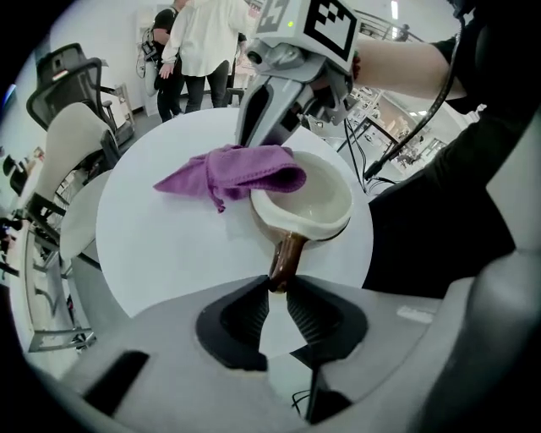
Query: The spot at pixel x=325, y=288 or the spot at pixel x=289, y=246: which one is farther away from the camera?
Result: The spot at pixel x=289, y=246.
Query: The spot at pixel x=191, y=270 or the spot at pixel x=308, y=286: which one is farther away from the camera?
Result: The spot at pixel x=191, y=270.
Query: The spot at pixel x=257, y=308 or the spot at pixel x=341, y=296: which one is farther away from the camera?
Result: The spot at pixel x=257, y=308.
Query: Can you tell how far the spot at pixel x=315, y=290 is from the camera (cm)? Spell it out.
Result: Seven centimetres.
